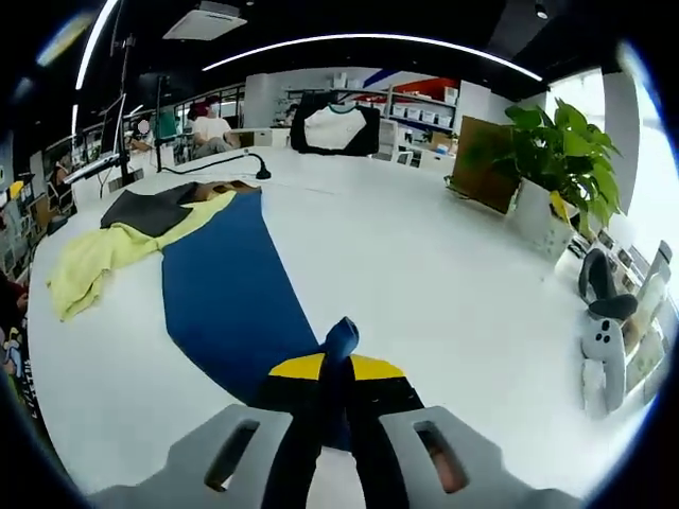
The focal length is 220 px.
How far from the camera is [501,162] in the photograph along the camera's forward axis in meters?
0.388

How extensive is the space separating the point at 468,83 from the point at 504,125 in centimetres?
477.2

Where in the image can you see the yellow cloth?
(101,260)

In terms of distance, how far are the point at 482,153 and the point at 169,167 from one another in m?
2.491

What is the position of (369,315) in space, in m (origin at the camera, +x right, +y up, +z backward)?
(0.027, -0.051, -0.179)

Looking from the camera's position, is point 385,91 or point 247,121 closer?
point 385,91

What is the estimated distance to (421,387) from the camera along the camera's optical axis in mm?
124

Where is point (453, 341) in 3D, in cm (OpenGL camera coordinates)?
(9.6, -7.3, -15.7)

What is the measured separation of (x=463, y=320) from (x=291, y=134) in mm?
1147

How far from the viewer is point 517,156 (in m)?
0.333

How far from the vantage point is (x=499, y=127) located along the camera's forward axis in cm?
42.3

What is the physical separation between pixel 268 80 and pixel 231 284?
6.577m

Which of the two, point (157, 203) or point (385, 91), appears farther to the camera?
point (385, 91)

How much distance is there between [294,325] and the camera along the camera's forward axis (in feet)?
0.531

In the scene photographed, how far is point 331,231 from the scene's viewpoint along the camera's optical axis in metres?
0.296

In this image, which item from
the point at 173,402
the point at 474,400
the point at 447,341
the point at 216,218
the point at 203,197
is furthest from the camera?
the point at 203,197

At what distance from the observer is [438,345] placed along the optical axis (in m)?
0.155

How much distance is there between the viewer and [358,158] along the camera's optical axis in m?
0.885
